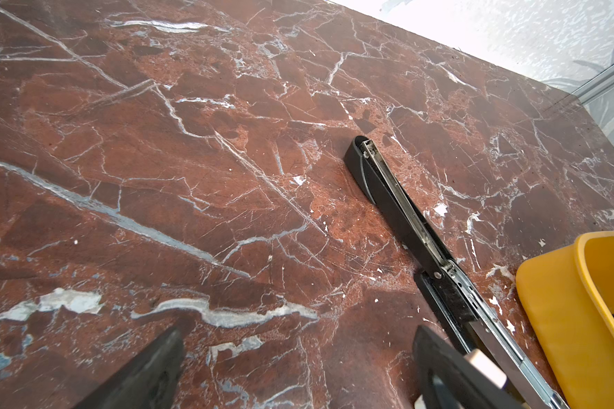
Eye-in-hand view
Prompt: Is the yellow bin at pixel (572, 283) on the left or right of the gripper as seen in the photo?
A: right B: left
Response: A

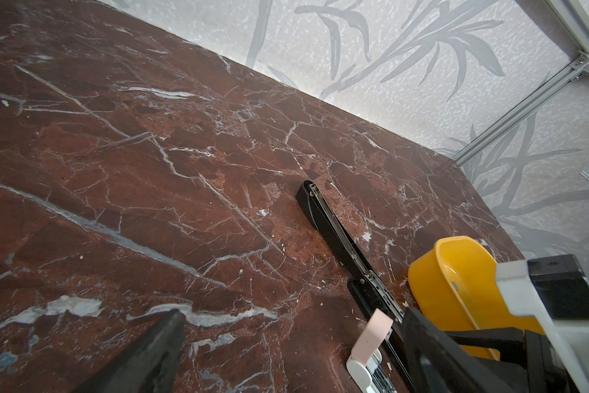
Prompt: Is the yellow tray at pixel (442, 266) on the left or right of the gripper as seen in the photo?
A: right B: left
Response: A

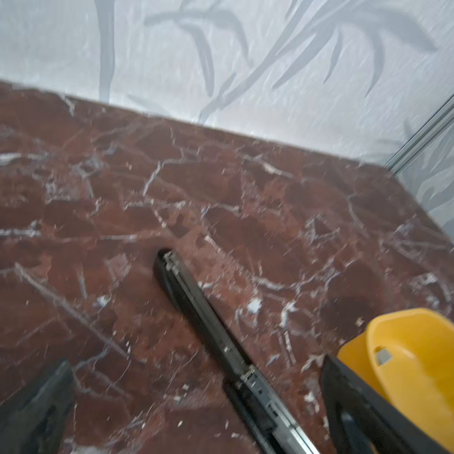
Prompt: Is the yellow bin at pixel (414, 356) on the left or right of the gripper as seen in the photo?
A: left B: right
Response: B

